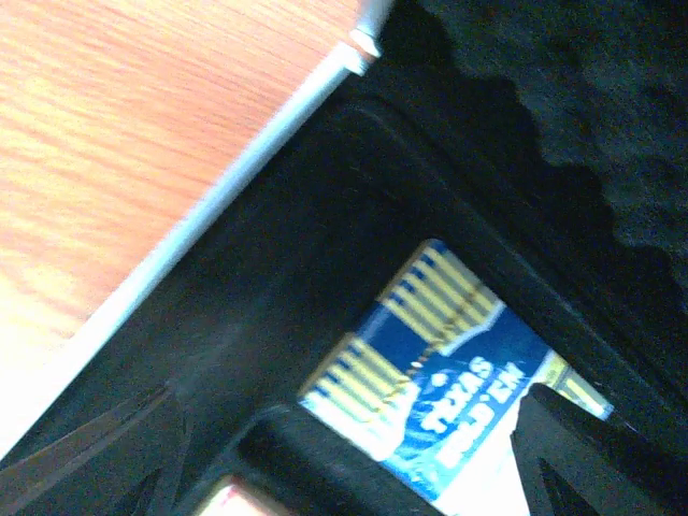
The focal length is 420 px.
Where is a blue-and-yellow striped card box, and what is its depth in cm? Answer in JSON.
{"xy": [424, 386], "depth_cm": 13.2}
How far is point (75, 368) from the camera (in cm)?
10.9
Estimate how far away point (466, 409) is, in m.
0.135
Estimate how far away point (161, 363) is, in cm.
13.3
